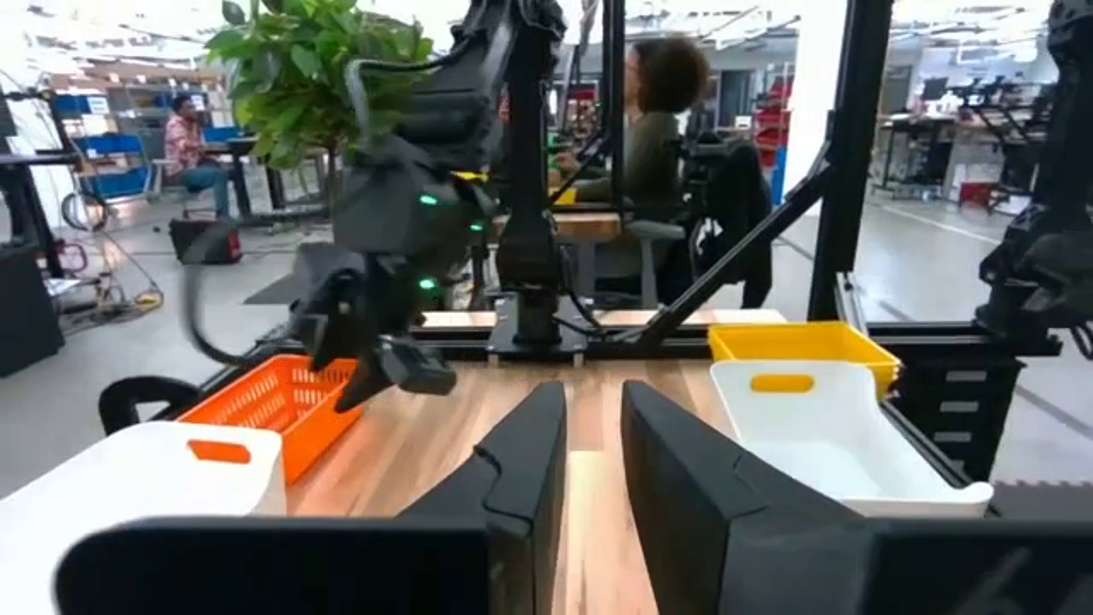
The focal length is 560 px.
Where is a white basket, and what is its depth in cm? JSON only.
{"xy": [817, 429], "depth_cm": 52.5}
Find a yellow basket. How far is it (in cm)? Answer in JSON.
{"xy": [794, 340], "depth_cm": 63.3}
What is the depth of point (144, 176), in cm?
472.6
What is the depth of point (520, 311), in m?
0.74
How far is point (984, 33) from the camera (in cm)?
451.9
